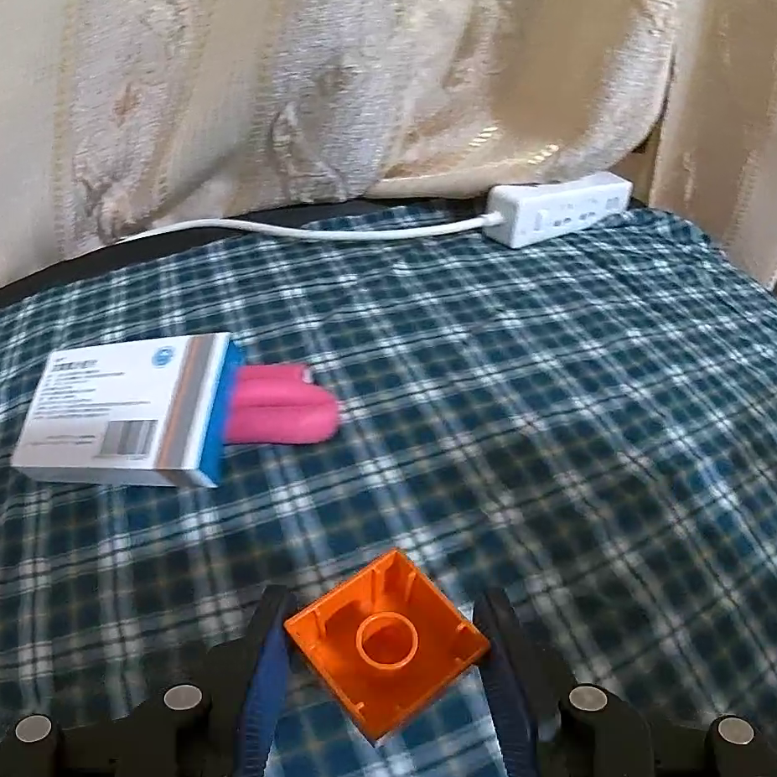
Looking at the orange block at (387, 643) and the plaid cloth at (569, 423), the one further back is the plaid cloth.
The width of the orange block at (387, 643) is three centimetres.
